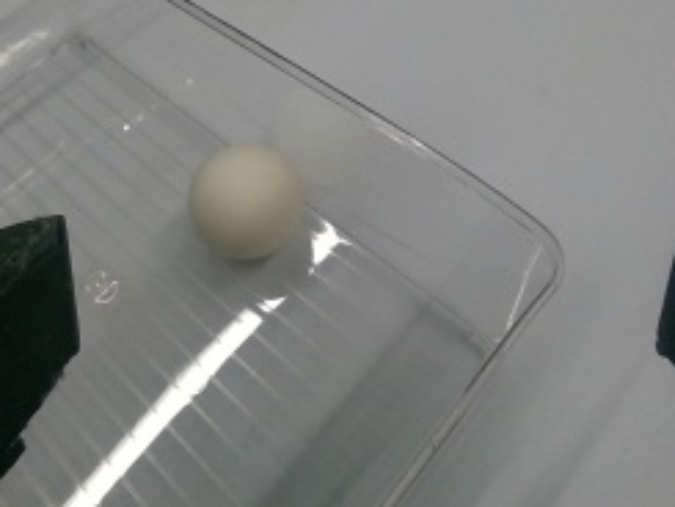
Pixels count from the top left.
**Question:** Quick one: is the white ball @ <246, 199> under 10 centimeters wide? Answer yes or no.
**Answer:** Yes.

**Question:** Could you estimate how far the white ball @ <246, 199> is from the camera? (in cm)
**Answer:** ~21.4 centimeters.

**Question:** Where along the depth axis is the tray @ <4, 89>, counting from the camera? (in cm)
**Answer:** ~28.9 centimeters.

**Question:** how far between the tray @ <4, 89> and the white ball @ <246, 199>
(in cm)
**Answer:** ~15.6 centimeters.

